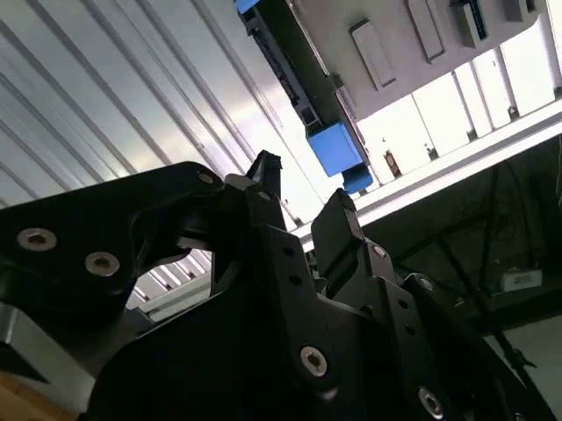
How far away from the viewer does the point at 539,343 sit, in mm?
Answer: About 1513 millimetres.
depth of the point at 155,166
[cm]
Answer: About 36.7 centimetres.
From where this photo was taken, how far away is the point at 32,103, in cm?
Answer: About 33.5 centimetres.
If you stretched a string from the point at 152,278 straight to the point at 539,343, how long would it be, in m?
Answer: About 1.761 metres.
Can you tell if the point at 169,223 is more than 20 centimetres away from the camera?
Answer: No.
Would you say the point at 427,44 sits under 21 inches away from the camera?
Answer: Yes.
